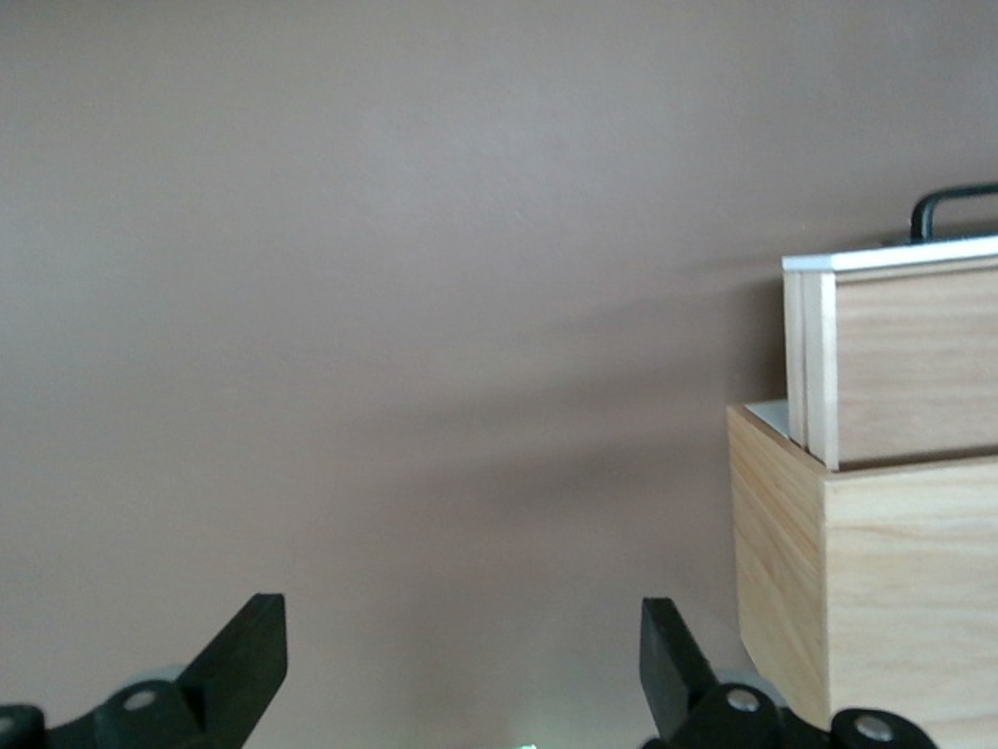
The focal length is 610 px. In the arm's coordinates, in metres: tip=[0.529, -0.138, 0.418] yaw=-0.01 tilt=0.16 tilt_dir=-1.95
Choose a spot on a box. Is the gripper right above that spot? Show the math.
Box: at (867, 568)
Going straight down, the gripper lands at: (518, 341)
Error right in the picture ≈ 0.245 m
Error up in the picture ≈ -0.128 m
Picture right, in the arm's axes = (cos(yaw), sin(yaw)) = (cos(-0.01), sin(-0.01)) = (1.000, -0.010)
Picture up, in the arm's axes = (-sin(yaw), cos(yaw)) = (0.010, 1.000)
Move = error right * picture right + error up * picture up = 0.245 * (1.000, -0.010) + (-0.128) * (0.010, 1.000) = (0.244, -0.130) m
Target = tip + move = (0.529, -0.138) + (0.244, -0.130) = (0.773, -0.268) m
Distance to move = sqrt(0.244^2 + (-0.130)^2) = 0.276 m
Lined up (within 0.02 m)? 0.276 >= 0.02, so no
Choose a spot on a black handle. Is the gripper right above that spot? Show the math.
Black handle: at (923, 211)
Going straight down, the gripper lands at: (518, 341)
Error right in the picture ≈ 0.289 m
Error up in the picture ≈ 0.111 m
Picture right, in the arm's axes = (cos(yaw), sin(yaw)) = (cos(-0.01), sin(-0.01)) = (1.000, -0.010)
Picture up, in the arm's axes = (-sin(yaw), cos(yaw)) = (0.010, 1.000)
Move = error right * picture right + error up * picture up = 0.289 * (1.000, -0.010) + 0.111 * (0.010, 1.000) = (0.290, 0.108) m
Target = tip + move = (0.529, -0.138) + (0.290, 0.108) = (0.819, -0.030) m
Distance to move = sqrt(0.290^2 + 0.108^2) = 0.309 m
Lined up (within 0.02 m)? 0.309 >= 0.02, so no
